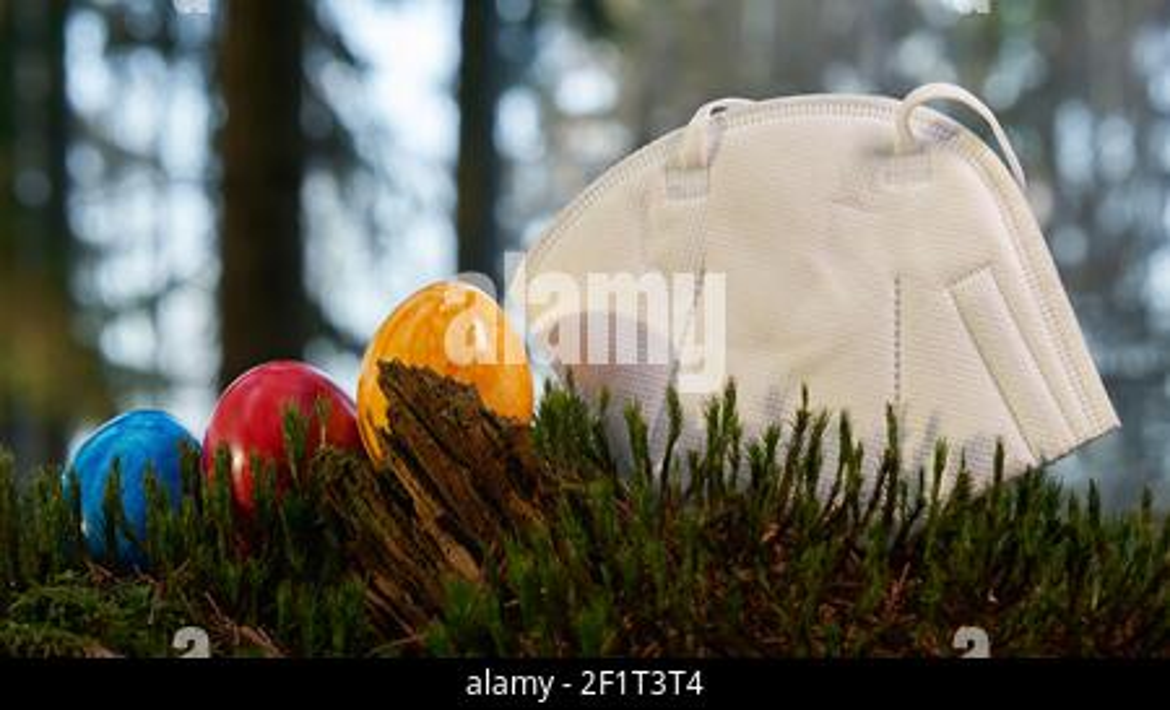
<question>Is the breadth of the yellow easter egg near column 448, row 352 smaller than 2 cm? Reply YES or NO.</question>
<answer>NO.</answer>
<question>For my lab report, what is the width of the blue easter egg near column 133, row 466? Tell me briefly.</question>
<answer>Around 4.6 cm across.</answer>
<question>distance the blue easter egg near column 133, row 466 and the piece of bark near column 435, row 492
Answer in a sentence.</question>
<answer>I'd say 11.1 cm.</answer>
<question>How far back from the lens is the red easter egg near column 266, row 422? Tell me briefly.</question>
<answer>67.3 cm or so.</answer>
